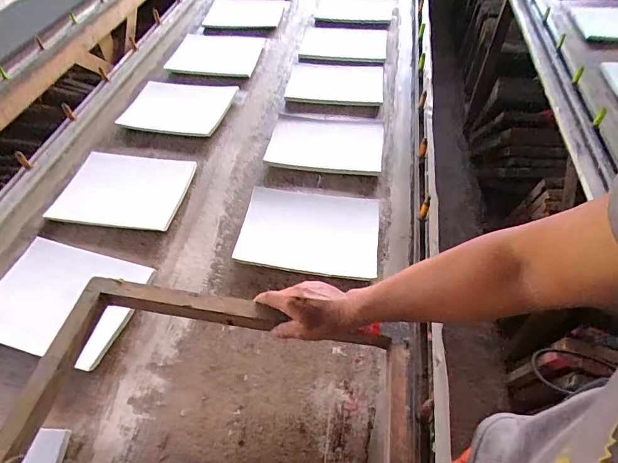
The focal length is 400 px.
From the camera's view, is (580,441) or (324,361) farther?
(324,361)

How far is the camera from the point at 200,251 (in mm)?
781

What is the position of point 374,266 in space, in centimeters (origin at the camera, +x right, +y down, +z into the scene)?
(11.9, 6.4, 73.9)

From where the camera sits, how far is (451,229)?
1639 millimetres

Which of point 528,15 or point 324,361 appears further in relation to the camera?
point 528,15

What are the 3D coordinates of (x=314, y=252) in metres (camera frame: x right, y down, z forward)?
(0.010, 0.039, 0.745)

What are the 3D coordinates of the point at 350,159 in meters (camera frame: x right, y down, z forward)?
(0.111, -0.194, 1.090)

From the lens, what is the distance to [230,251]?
0.776m

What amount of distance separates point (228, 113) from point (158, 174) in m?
0.273

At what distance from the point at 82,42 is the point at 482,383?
1796mm

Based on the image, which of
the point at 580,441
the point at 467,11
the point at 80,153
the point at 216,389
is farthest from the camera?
the point at 467,11

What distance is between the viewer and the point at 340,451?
563mm

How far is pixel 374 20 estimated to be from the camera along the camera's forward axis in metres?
1.349

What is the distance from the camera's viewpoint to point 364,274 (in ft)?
2.386

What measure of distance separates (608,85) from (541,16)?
0.340 meters

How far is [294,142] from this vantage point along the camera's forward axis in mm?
1053

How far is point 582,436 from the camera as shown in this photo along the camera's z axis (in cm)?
30.6

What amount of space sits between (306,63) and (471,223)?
3.031 feet

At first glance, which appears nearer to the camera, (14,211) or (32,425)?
(32,425)

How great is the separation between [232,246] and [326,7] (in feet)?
3.467

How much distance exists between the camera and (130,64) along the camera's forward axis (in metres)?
1.092

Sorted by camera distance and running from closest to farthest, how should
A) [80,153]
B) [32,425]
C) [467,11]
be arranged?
[32,425] < [80,153] < [467,11]

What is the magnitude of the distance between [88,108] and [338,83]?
65.5 centimetres
